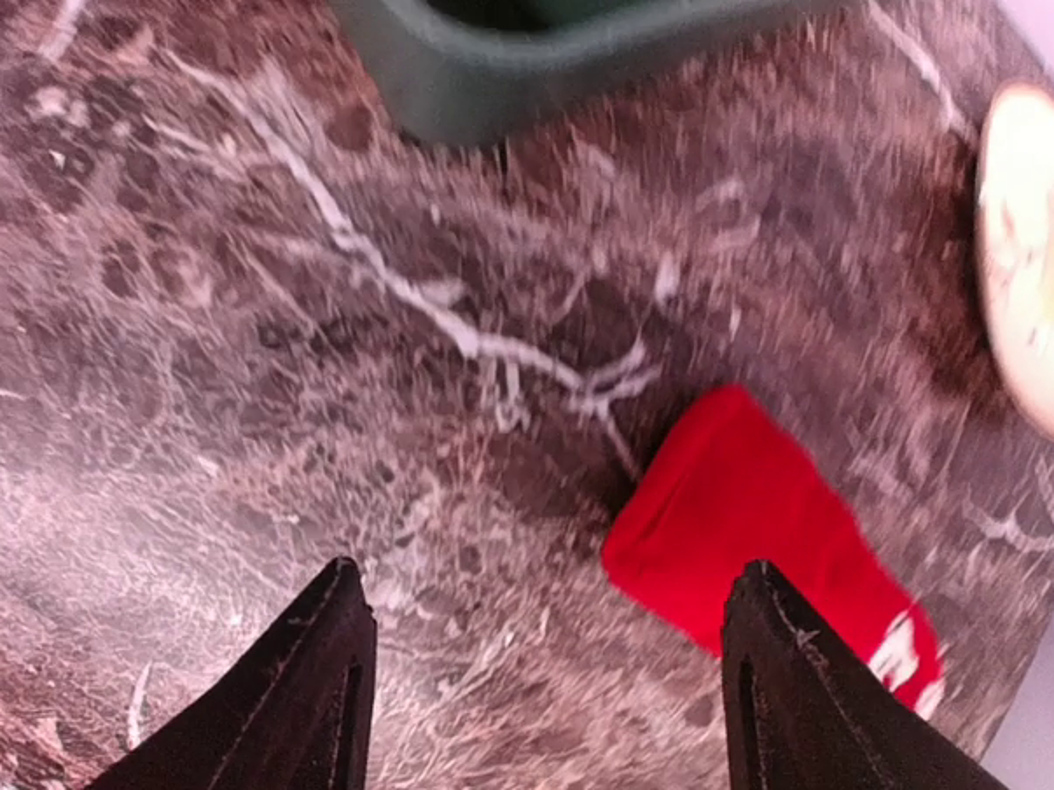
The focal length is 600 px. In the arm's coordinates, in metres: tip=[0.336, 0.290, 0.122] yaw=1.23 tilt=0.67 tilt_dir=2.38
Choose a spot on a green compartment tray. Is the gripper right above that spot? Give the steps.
Green compartment tray: at (467, 67)
Where the gripper would land: (445, 477)
Gap right in the image ≈ -0.009 m, after correcting for the viewing angle (in raw pixels, the point is right of the landing spot)
Gap up in the image ≈ 0.088 m
Image right, in the arm's axes = (cos(yaw), sin(yaw)) = (cos(1.23), sin(1.23)) = (0.334, 0.942)
Image up, in the arm's axes = (-sin(yaw), cos(yaw)) = (-0.942, 0.334)
Move = gap right × image right + gap up × image up = -0.009 × (0.334, 0.942) + 0.088 × (-0.942, 0.334) = (-0.086, 0.021) m
New position = tip + move = (0.336, 0.290) + (-0.086, 0.021) = (0.250, 0.311) m
Length of the move = √((-0.086)² + 0.021²) = 0.089 m
Lined up (within 0.02 m)? 0.089 ≥ 0.02, so no
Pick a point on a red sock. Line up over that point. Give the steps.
Red sock: at (731, 495)
Where the gripper would land: (445, 477)
Gap right in the image ≈ 0.096 m
Gap up in the image ≈ -0.010 m
Image right, in the arm's axes = (cos(yaw), sin(yaw)) = (cos(1.23), sin(1.23)) = (0.334, 0.942)
Image up, in the arm's axes = (-sin(yaw), cos(yaw)) = (-0.942, 0.334)
Move = gap right × image right + gap up × image up = 0.096 × (0.334, 0.942) + (-0.010) × (-0.942, 0.334) = (0.041, 0.087) m
New position = tip + move = (0.336, 0.290) + (0.041, 0.087) = (0.377, 0.377) m
Length of the move = √(0.041² + 0.087²) = 0.096 m
Lined up before moving (within 0.02 m)? 0.096 ≥ 0.02, so no
